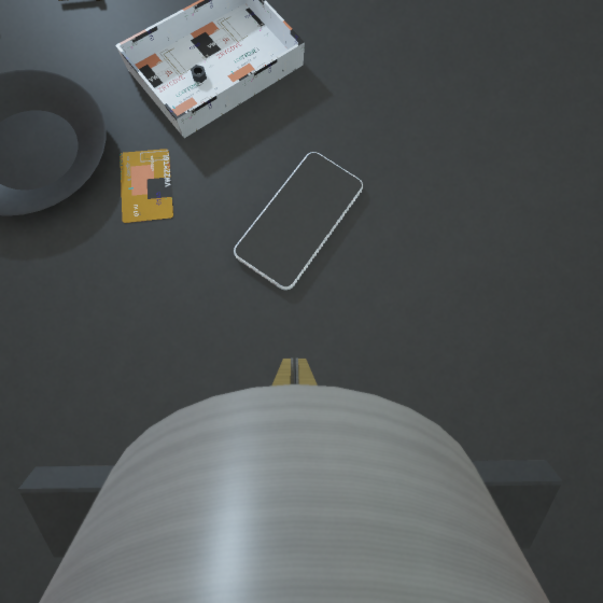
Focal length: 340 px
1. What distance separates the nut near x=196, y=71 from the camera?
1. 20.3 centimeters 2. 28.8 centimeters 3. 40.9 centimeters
3.
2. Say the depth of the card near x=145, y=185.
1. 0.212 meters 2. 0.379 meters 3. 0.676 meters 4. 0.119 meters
2.
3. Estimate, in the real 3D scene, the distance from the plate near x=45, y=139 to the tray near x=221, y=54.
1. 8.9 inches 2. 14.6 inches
1.
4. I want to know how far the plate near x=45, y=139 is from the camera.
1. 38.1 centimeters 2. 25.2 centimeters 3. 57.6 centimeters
1.
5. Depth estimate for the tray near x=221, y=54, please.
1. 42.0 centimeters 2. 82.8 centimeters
1.
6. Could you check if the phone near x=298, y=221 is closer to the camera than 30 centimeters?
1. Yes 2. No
2.
